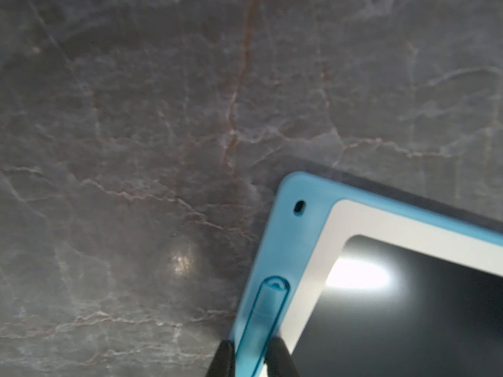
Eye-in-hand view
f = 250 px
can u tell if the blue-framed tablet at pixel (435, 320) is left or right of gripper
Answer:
Right
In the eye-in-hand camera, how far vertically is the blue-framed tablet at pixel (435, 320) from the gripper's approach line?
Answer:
1.8 cm up
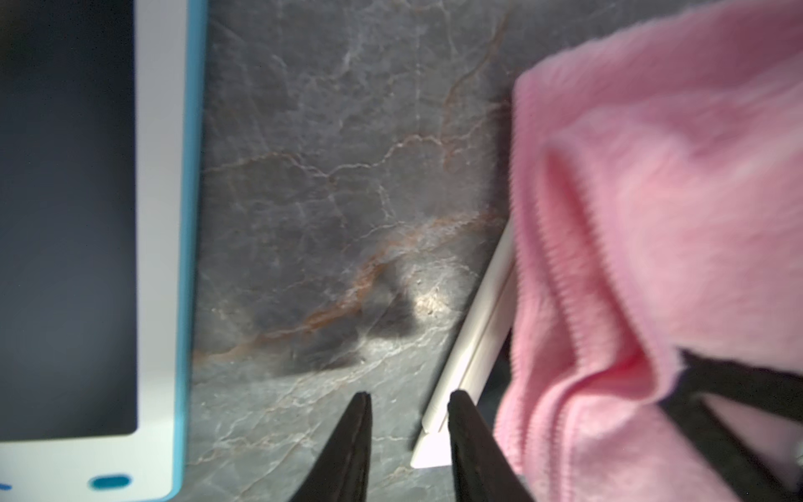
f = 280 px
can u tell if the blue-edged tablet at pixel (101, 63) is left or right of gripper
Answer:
Left
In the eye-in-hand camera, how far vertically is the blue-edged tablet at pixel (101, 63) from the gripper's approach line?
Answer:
9.4 cm up
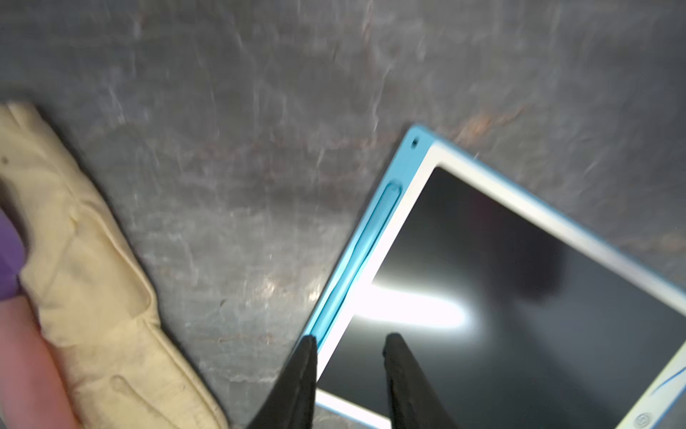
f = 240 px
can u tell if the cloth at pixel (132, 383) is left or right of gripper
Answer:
Left
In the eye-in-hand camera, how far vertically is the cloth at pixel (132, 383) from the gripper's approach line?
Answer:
8.0 cm down
